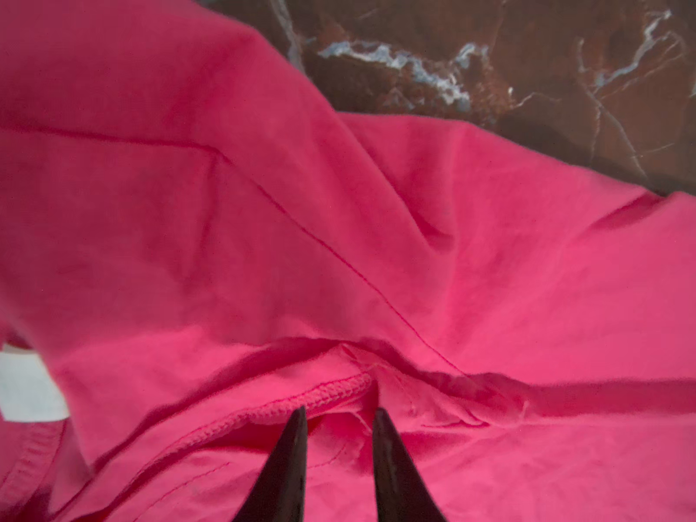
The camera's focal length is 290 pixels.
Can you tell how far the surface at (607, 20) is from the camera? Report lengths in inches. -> 4.3
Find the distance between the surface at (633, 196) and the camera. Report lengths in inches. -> 4.7
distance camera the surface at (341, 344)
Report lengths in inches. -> 4.4
